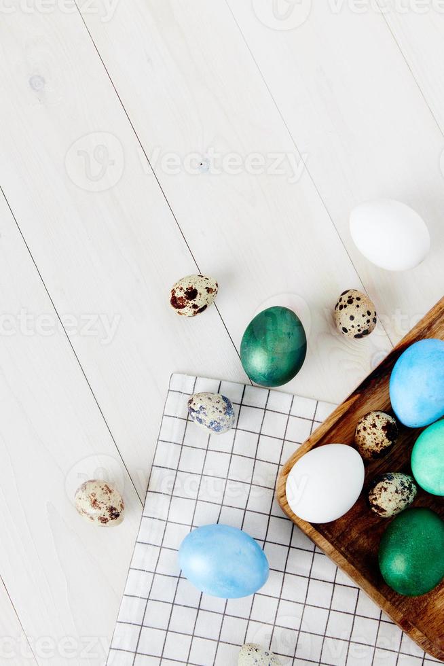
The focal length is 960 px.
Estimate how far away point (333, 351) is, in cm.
67.3
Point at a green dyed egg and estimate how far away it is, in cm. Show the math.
Location: (273, 346)
Edges: (264, 385), (283, 308)
Size in pixels = √((283 - 264)² + (385 - 308)²) = 79 px
Actual size ≈ 5.2 cm
Depth = focal length × actual size / size in pixels = 960 × 5.2 / 79 = 63.2 cm
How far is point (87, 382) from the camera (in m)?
0.673
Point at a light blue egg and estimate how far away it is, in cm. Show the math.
Location: (223, 561)
Edges: (180, 545), (267, 578)
Size in pixels = √((267 - 180)² + (578 - 545)²) = 93 px
Actual size ≈ 5.9 cm
Depth = focal length × actual size / size in pixels = 960 × 5.9 / 93 = 60.9 cm
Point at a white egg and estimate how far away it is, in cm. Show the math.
Location: (390, 234)
Edges: (352, 212), (426, 255)
Size in pixels = √((426 - 352)² + (255 - 212)²) = 86 px
Actual size ≈ 5.6 cm
Depth = focal length × actual size / size in pixels = 960 × 5.6 / 86 = 62.5 cm
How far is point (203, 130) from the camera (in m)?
0.689
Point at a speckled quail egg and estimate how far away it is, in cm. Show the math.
Location: (375, 435)
Edges: (364, 459), (386, 414)
Size in pixels = √((386 - 364)² + (459 - 414)²) = 50 px
Actual size ≈ 3.2 cm
Depth = focal length × actual size / size in pixels = 960 × 3.2 / 50 = 61.4 cm
